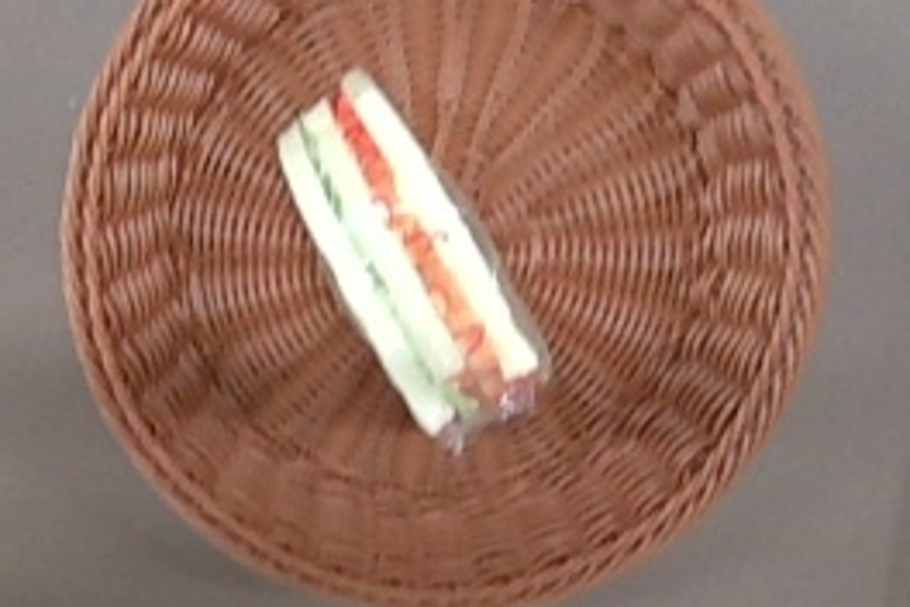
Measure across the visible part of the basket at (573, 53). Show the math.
True span: about 29.0 cm
Edges: (63, 231), (825, 231)
Span in the image = 825 - 63 = 762 px
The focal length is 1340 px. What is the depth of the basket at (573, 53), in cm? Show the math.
Distance from the camera = focal length * true span / span in the image = 1340 * 29.0 / 762 = 51.0 cm
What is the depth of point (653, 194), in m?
0.54
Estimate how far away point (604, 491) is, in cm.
56.5
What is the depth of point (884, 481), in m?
0.59
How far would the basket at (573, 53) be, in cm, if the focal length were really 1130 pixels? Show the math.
Distance from the camera = focal length * true span / span in the image = 1130 * 29.0 / 762 = 43.0 cm
